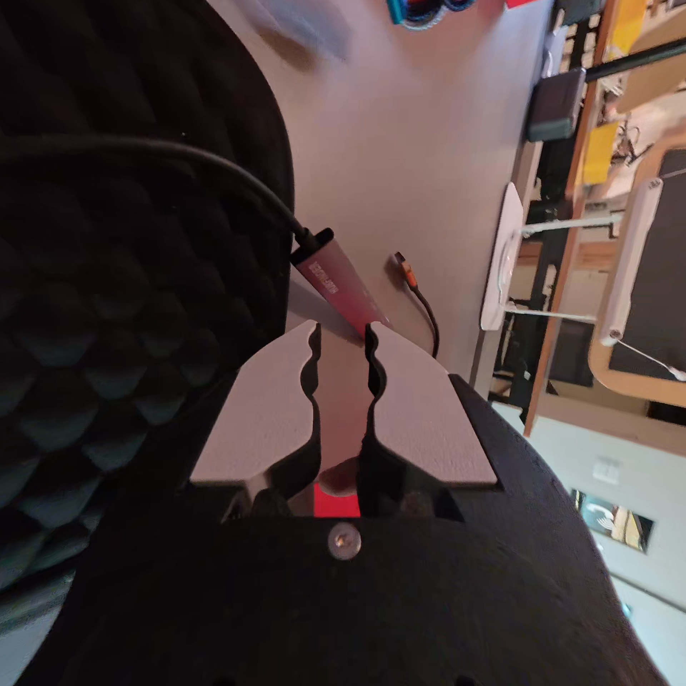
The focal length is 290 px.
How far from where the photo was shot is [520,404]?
5.211 feet

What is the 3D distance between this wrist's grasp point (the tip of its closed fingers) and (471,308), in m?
0.324

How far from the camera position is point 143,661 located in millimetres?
38

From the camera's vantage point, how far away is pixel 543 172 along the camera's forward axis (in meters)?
1.584

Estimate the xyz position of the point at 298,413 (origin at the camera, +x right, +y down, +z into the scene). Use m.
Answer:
(-0.012, 0.020, 0.080)

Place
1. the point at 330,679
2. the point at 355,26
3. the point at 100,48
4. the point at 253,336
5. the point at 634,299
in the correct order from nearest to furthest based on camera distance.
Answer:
the point at 330,679
the point at 100,48
the point at 253,336
the point at 355,26
the point at 634,299

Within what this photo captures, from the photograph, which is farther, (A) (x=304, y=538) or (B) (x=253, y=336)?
(B) (x=253, y=336)

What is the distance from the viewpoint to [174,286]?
3.54 inches

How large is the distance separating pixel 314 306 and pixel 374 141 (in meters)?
0.110

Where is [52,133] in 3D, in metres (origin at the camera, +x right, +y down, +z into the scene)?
(-0.066, -0.047, 0.065)

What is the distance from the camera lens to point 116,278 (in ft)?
0.258

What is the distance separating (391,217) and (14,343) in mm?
202

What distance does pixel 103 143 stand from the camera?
6.9 centimetres

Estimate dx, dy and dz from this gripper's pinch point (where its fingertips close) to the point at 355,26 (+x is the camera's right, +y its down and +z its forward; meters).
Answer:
(0.007, -0.156, 0.004)

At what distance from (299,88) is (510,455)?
0.167m

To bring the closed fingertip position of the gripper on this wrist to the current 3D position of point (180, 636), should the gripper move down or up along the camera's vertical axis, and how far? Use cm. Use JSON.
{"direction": "down", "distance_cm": 4.9}

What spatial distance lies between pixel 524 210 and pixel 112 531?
2.345 ft

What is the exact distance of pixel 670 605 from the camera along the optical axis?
3248 mm

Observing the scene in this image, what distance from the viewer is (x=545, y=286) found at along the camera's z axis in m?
1.628

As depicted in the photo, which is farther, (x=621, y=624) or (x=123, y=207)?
(x=123, y=207)

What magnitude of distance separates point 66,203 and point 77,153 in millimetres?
12

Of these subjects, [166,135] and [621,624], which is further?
[166,135]

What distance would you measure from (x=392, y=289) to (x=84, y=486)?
0.204 meters

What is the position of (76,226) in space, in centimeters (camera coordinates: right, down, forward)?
(-6.5, -2.9, 7.1)

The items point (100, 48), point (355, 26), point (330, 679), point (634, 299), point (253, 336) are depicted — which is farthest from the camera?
point (634, 299)

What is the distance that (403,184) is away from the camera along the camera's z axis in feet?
0.698

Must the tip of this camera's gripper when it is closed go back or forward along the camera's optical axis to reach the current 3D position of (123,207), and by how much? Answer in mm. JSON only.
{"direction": "back", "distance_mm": 68}
